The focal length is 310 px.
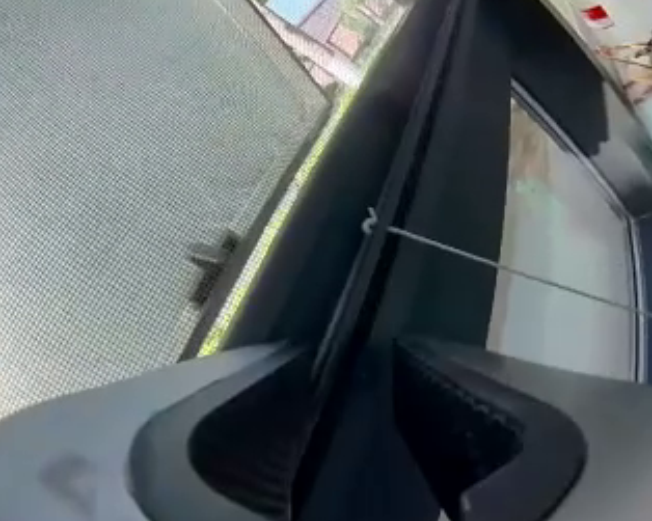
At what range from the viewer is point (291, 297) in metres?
0.116

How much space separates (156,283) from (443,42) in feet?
1.459

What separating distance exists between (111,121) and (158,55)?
0.132 m

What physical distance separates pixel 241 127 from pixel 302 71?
0.566ft

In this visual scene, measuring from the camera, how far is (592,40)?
730 millimetres

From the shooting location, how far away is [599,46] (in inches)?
28.94

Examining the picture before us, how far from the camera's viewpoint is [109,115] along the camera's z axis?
35.3 cm

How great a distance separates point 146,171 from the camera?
40.0 centimetres

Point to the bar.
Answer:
(405, 135)

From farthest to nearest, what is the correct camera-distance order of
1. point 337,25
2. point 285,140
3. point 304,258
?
point 285,140 → point 337,25 → point 304,258

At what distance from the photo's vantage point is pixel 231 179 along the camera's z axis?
494mm

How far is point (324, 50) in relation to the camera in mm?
497

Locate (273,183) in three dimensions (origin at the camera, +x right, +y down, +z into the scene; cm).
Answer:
(-9.3, -13.1, 52.7)

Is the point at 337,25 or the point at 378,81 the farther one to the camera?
the point at 337,25

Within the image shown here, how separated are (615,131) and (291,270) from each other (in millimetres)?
637

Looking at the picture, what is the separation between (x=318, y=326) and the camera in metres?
0.116

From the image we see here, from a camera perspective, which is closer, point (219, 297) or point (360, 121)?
point (360, 121)

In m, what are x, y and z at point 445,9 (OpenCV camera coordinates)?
(0.093, -0.192, 0.182)
